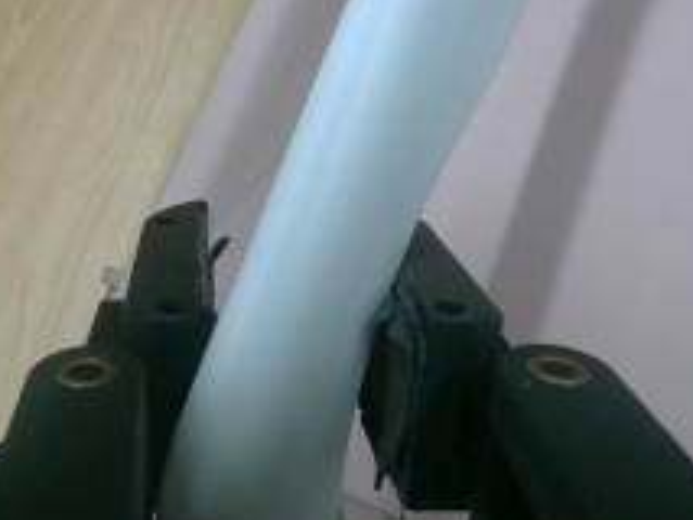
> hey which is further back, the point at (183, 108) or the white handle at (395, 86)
the point at (183, 108)
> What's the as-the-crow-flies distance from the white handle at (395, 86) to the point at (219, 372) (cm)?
around 4.0 cm
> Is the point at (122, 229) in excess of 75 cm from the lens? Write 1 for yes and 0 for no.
0
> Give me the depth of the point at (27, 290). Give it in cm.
around 30.0 cm
